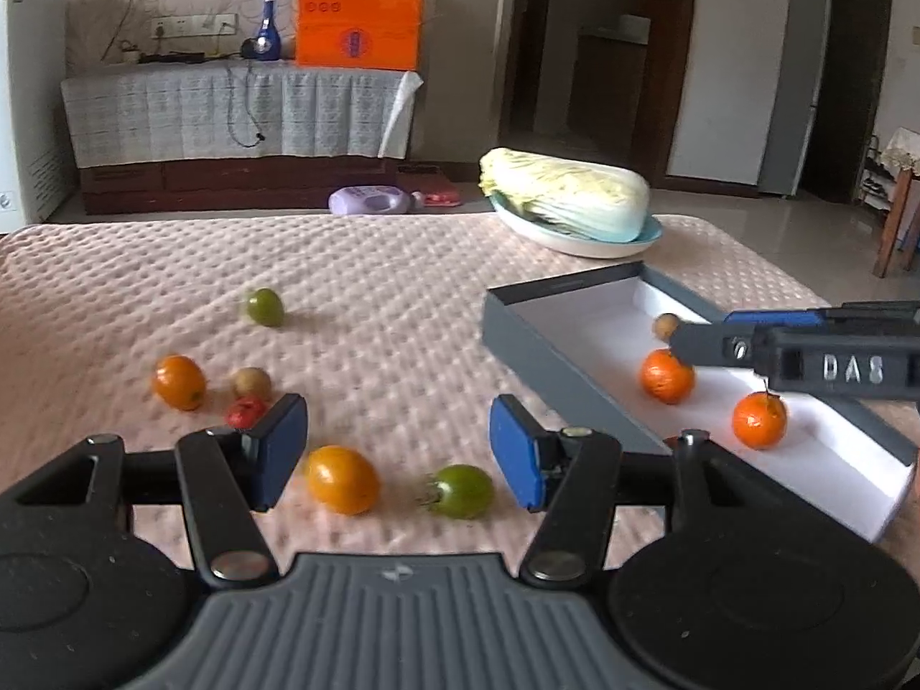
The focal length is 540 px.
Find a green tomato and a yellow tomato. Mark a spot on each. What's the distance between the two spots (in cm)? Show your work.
Green tomato: pixel (460, 492), depth ≈ 24.1 cm
Yellow tomato: pixel (342, 479), depth ≈ 23.7 cm
Gap in the image plane ≈ 5.7 cm
Depth gap = 24.1 - 23.7 = 0.4 cm
Distance = √(gap in the image plane² + depth gap²) = √(5.7² + 0.4²) = 5.7 cm
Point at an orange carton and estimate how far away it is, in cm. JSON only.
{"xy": [360, 14], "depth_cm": 158.7}
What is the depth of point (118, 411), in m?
0.289
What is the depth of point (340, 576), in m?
0.056
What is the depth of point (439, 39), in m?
2.041
